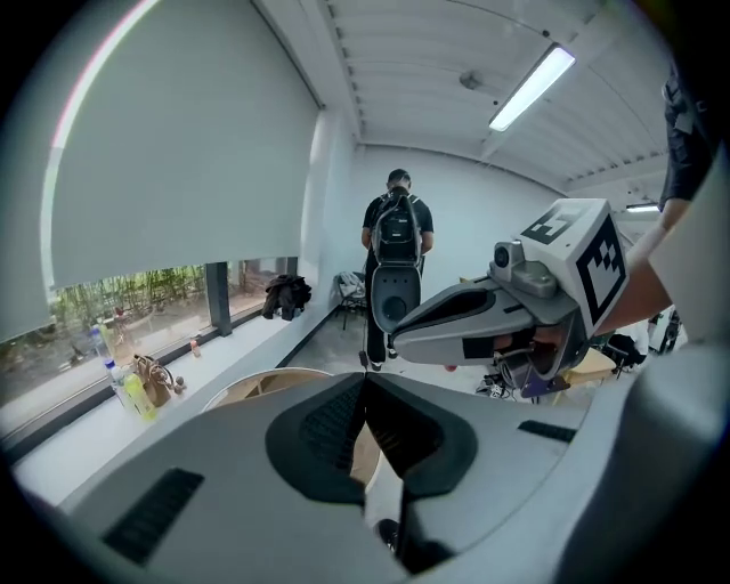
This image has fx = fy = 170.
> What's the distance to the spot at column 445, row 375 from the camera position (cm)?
about 154.1 cm
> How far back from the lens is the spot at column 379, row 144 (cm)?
about 236.1 cm
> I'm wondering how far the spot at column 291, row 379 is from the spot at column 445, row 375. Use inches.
about 57.7 in
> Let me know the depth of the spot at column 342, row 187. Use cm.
about 218.7 cm
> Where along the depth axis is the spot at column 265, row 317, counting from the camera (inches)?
about 54.1 in
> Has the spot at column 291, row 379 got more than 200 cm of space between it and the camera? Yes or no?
no
